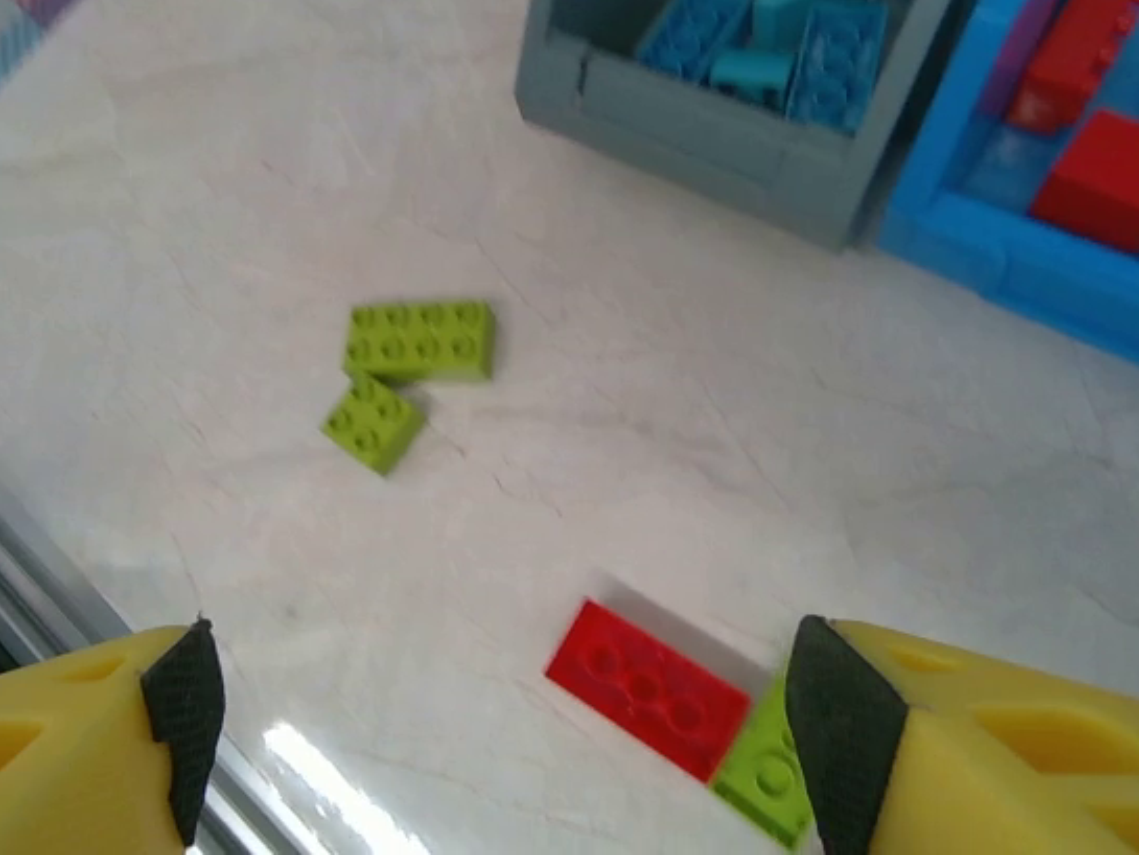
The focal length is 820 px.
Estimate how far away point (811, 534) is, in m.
0.301
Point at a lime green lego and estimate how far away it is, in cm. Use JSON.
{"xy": [370, 425], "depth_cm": 34.6}
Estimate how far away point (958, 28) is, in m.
0.273
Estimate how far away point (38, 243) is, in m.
0.470
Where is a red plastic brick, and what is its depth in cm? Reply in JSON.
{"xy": [655, 692], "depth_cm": 27.8}
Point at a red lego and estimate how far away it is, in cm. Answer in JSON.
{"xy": [1073, 59], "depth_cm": 30.4}
